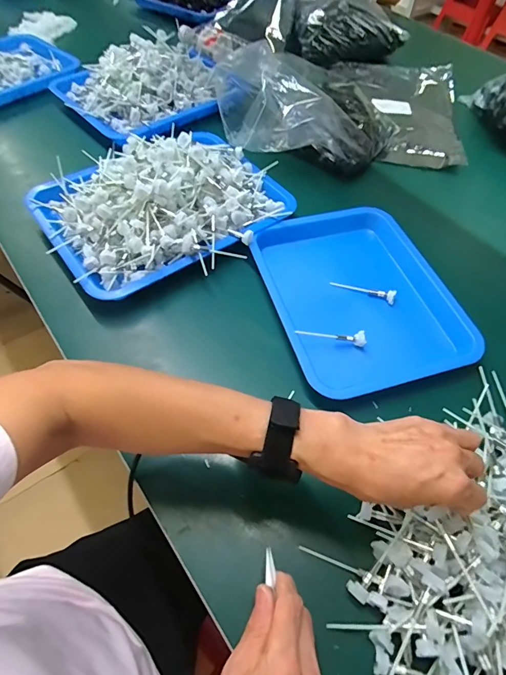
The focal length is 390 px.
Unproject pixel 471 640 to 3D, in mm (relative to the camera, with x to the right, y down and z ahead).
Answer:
(168, 233, 299)

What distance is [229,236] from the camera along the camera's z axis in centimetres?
53.8

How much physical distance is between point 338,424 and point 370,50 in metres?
1.014

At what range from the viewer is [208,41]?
0.890 metres

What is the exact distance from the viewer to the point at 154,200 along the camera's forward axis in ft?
1.668

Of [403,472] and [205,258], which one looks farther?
[205,258]

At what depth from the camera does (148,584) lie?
1.555 ft

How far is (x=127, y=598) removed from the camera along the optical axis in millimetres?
464

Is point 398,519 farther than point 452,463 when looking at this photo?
Yes

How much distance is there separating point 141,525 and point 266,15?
117.3 cm

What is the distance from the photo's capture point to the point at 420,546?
33.4 cm

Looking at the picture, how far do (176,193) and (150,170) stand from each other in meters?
0.048

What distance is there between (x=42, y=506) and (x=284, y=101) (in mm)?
1159

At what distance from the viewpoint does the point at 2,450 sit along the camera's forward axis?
0.220 metres

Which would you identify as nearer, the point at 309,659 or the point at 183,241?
the point at 309,659

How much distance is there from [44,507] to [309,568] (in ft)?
3.317

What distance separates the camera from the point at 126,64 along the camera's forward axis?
72.2 cm

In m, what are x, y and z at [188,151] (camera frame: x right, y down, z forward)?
(-0.092, -0.265, 0.554)

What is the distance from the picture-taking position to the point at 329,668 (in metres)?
0.310

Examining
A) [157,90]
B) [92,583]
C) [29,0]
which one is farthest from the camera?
[29,0]

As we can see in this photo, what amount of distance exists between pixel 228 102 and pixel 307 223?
12.36 inches

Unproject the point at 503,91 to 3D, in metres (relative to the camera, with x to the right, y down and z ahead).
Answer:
(0.498, -0.488, 0.773)

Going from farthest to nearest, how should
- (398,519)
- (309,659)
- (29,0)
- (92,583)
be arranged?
(29,0) > (92,583) > (398,519) > (309,659)
